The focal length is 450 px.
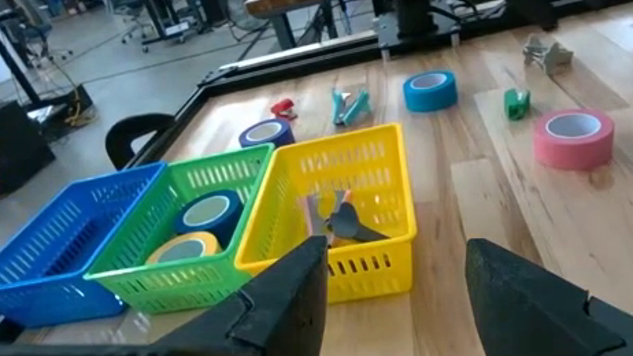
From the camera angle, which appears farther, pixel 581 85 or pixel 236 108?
pixel 236 108

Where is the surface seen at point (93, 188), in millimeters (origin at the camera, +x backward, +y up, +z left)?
(-464, -11, 221)

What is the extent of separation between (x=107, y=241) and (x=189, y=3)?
4989 millimetres

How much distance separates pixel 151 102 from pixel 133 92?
1.527 feet

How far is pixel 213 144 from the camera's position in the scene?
61.3 cm

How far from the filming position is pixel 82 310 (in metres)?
0.35

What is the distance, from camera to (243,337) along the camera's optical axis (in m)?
0.06

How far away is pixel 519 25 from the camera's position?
0.66 meters

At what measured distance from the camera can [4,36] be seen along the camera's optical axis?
3.81 metres

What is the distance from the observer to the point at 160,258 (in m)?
0.36

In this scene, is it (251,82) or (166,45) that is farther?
(166,45)

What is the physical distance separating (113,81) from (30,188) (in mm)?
1509

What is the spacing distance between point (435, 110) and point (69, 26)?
17.251ft

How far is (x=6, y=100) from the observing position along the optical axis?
3539mm

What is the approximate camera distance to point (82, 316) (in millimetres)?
355

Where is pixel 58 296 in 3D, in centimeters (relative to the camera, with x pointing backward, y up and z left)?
(-33.6, -8.6, 18.6)

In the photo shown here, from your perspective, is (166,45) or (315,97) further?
(166,45)

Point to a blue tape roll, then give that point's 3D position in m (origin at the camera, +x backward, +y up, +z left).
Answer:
(429,91), at (-0.500, 0.100, -0.130)
